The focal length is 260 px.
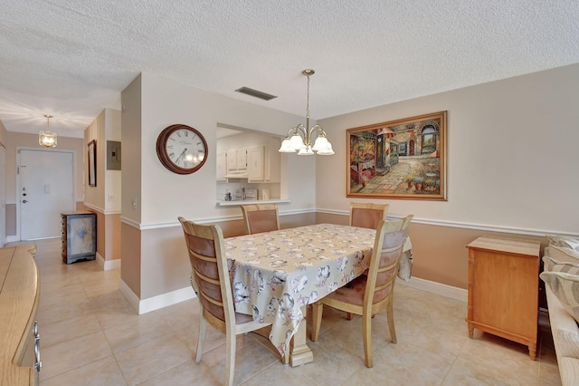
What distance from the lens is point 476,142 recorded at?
9.18ft

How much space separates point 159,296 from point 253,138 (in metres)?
3.19

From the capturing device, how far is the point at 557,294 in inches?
48.3

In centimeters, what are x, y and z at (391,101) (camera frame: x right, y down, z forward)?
(131, -117, 338)

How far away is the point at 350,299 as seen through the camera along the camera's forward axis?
187 centimetres

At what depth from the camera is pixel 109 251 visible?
385 centimetres

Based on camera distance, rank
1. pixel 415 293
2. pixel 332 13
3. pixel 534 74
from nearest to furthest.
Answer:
pixel 332 13 → pixel 534 74 → pixel 415 293

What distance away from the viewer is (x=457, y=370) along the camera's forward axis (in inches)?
70.5

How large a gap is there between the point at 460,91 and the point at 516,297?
2104 millimetres

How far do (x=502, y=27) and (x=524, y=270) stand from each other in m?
1.75

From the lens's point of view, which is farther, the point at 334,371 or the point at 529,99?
the point at 529,99

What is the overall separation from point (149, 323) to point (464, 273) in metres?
3.24

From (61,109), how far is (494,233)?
5.66 meters

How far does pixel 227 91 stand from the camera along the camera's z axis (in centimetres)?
304

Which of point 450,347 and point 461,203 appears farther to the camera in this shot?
point 461,203

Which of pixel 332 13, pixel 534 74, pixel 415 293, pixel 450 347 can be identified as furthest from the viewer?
pixel 415 293

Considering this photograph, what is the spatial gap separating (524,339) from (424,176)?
5.83 feet

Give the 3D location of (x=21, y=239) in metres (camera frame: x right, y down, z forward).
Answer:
(-5.56, 0.97, 5.44)

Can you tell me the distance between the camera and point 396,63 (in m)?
2.36

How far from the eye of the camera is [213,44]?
6.73 feet

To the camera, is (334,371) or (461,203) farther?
(461,203)

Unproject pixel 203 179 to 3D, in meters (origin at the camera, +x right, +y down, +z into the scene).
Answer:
(-0.99, -0.15, 3.01)

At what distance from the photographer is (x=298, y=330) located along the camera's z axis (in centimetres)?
183
